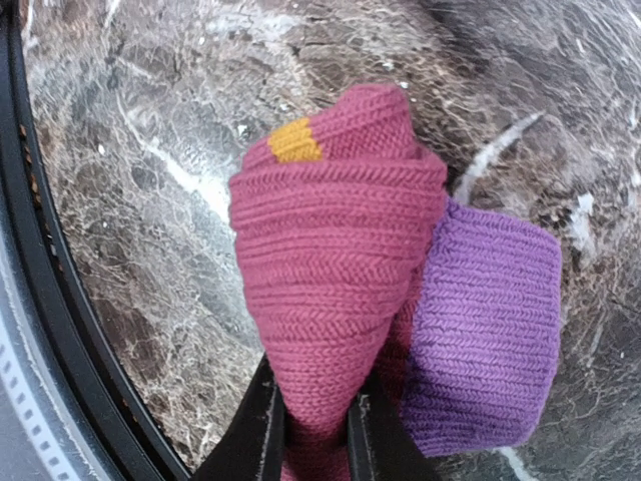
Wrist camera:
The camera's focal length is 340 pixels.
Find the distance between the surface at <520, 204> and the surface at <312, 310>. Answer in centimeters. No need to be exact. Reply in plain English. The distance from the surface at <520, 204> to the surface at <312, 310> is 7 cm.
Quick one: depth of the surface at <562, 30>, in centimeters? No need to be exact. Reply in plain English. The surface at <562, 30> is at a depth of 8 cm.
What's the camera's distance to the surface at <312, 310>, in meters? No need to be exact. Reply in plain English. Along the camera's viewing axis, the surface at <312, 310> is 0.06 m out.
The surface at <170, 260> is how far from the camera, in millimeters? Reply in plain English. In camera coordinates, the surface at <170, 260> has a depth of 117 mm.
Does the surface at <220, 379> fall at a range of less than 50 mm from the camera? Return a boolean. False
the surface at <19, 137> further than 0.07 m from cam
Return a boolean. True
